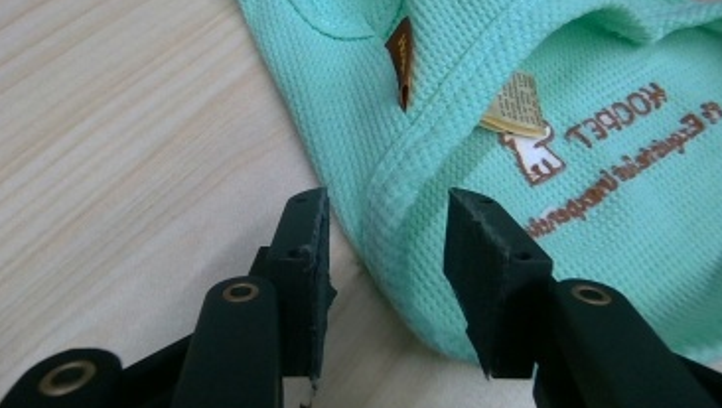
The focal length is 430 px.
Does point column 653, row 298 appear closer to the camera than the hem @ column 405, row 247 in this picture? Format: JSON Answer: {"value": false}
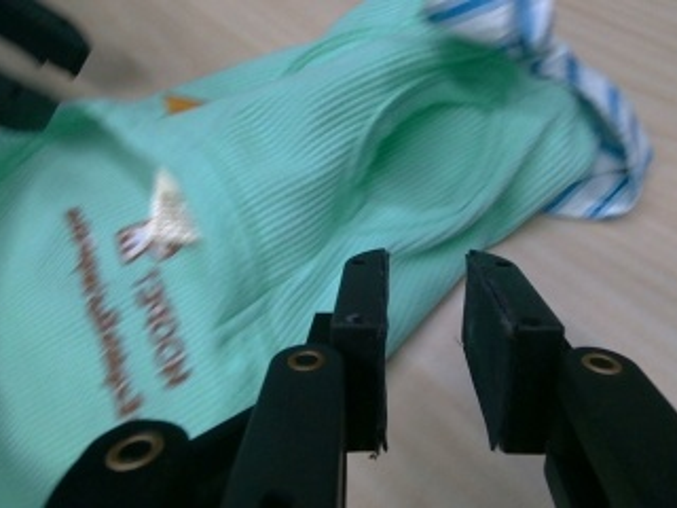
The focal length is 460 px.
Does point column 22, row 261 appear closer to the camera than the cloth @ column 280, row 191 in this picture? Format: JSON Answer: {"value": false}
